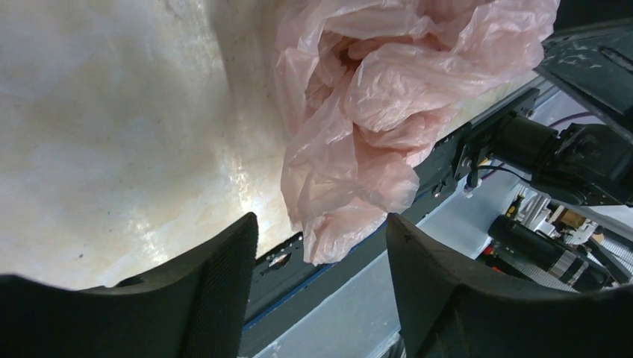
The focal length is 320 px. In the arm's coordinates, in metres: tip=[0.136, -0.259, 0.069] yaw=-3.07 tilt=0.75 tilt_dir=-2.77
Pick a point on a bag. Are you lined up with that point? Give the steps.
Bag: at (381, 60)
Going straight down, the gripper lands at: (321, 220)
Gap right in the image ≈ 0.030 m
Gap up in the image ≈ 0.067 m
Image right, in the arm's axes = (cos(yaw), sin(yaw)) = (cos(-3.07), sin(-3.07)) = (-0.997, -0.072)
Image up, in the arm's axes = (-sin(yaw), cos(yaw)) = (0.072, -0.997)
Move = gap right × image right + gap up × image up = 0.030 × (-0.997, -0.072) + 0.067 × (0.072, -0.997) = (-0.025, -0.069) m
New position = tip + move = (0.136, -0.259) + (-0.025, -0.069) = (0.111, -0.328) m
Distance to move = √((-0.025)² + (-0.069)²) = 0.073 m
Lined up (within 0.02 m)? 0.073 ≥ 0.02, so no
